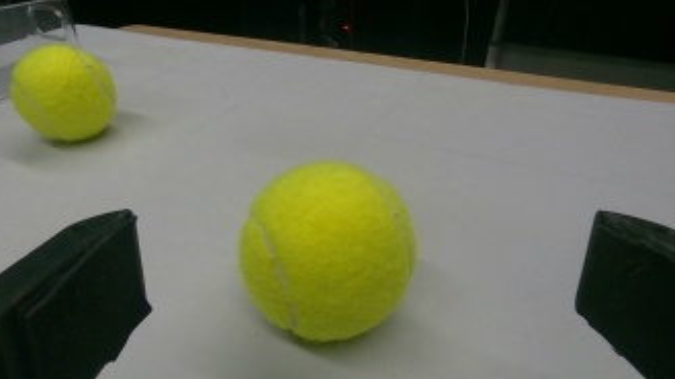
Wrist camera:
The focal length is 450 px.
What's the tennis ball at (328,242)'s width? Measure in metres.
Probably around 0.060 metres.
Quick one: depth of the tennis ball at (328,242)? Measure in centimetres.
Its depth is about 13.8 centimetres.
